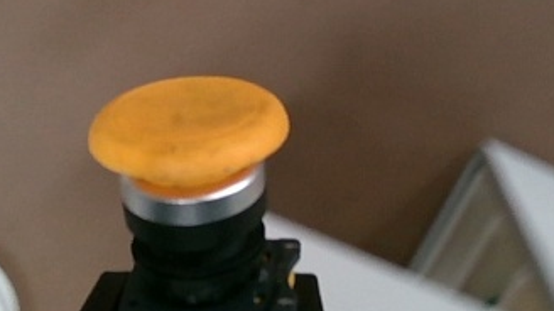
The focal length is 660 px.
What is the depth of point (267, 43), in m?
0.49
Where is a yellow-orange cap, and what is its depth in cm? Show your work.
Pixel: (191, 132)
Edge pixels: (90, 134), (286, 134)
Span in the image = 286 - 90 = 196 px
Physical span ≈ 3.8 cm
Depth = focal length × physical span / span in the image = 660 × 3.8 / 196 = 12.8 cm
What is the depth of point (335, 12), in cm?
47.2
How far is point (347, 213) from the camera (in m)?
0.52
